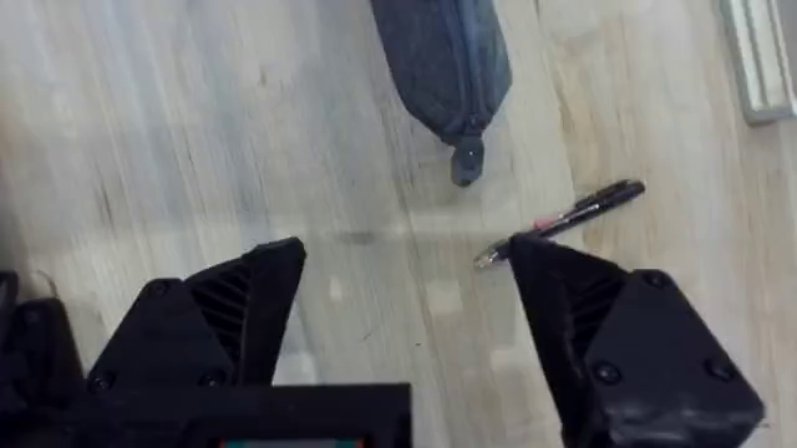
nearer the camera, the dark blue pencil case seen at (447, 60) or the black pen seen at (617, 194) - the dark blue pencil case
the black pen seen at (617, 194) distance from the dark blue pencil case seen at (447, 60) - 17.9 centimeters
